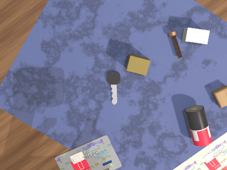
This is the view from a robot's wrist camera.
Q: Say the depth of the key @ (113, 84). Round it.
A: 15 in
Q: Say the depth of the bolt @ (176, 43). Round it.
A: 14 in
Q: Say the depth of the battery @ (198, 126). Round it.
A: 14 in
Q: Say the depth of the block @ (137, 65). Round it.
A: 13 in
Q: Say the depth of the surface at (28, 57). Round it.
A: 15 in
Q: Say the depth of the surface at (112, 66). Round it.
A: 14 in
